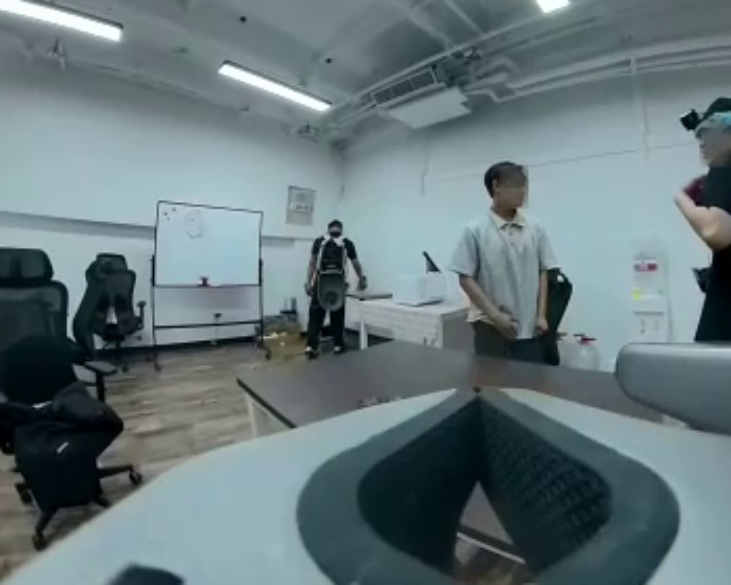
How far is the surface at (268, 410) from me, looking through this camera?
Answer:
0.96 m.
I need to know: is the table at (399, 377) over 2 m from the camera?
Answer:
No.
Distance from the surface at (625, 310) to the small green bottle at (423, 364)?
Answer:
This image doesn't seem to have a small green bottle in it.
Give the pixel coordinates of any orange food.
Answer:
I can't spot any orange food.
